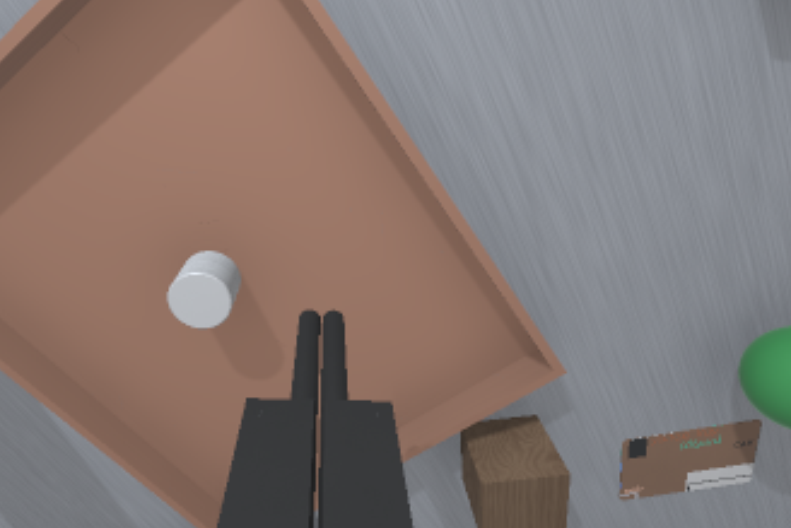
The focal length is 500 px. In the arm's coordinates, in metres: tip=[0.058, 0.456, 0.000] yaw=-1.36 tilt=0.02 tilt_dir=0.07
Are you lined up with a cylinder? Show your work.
Cylinder: pixel (206, 290)
Going straight down, the gripper lands at: (323, 246)
Error right in the picture ≈ -0.055 m
Error up in the picture ≈ -0.014 m
Picture right, in the arm's axes = (cos(yaw), sin(yaw)) = (cos(-1.36), sin(-1.36)) = (0.209, -0.978)
Picture up, in the arm's axes = (-sin(yaw), cos(yaw)) = (0.978, 0.209)
Move = error right × picture right + error up × picture up = -0.055 × (0.209, -0.978) + (-0.014) × (0.978, 0.209) = (-0.025, 0.051) m
Goal = tip + move = (0.058, 0.456) + (-0.025, 0.051) = (0.033, 0.507) m
Distance to move = √((-0.025)² + 0.051²) = 0.057 m
Lined up (within 0.02 m)? 0.057 ≥ 0.02, so no
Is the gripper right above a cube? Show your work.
Cube: pixel (514, 480)
Going straight down, the gripper lands at: (323, 246)
Error right in the picture ≈ 0.105 m
Error up in the picture ≈ -0.116 m
Picture right, in the arm's axes = (cos(yaw), sin(yaw)) = (cos(-1.36), sin(-1.36)) = (0.209, -0.978)
Picture up, in the arm's axes = (-sin(yaw), cos(yaw)) = (0.978, 0.209)
Move = error right × picture right + error up × picture up = 0.105 × (0.209, -0.978) + (-0.116) × (0.978, 0.209) = (-0.092, -0.127) m
Goal = tip + move = (0.058, 0.456) + (-0.092, -0.127) = (-0.034, 0.329) m
Distance to move = √((-0.092)² + (-0.127)²) = 0.157 m
Lined up (within 0.02 m)? 0.157 ≥ 0.02, so no
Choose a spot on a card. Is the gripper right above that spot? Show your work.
Card: pixel (688, 459)
Going straight down, the gripper lands at: (323, 246)
Error right in the picture ≈ 0.241 m
Error up in the picture ≈ -0.144 m
Picture right, in the arm's axes = (cos(yaw), sin(yaw)) = (cos(-1.36), sin(-1.36)) = (0.209, -0.978)
Picture up, in the arm's axes = (-sin(yaw), cos(yaw)) = (0.978, 0.209)
Move = error right × picture right + error up × picture up = 0.241 × (0.209, -0.978) + (-0.144) × (0.978, 0.209) = (-0.090, -0.266) m
Goal = tip + move = (0.058, 0.456) + (-0.090, -0.266) = (-0.032, 0.190) m
Distance to move = √((-0.090)² + (-0.266)²) = 0.281 m
Lined up (within 0.02 m)? 0.281 ≥ 0.02, so no
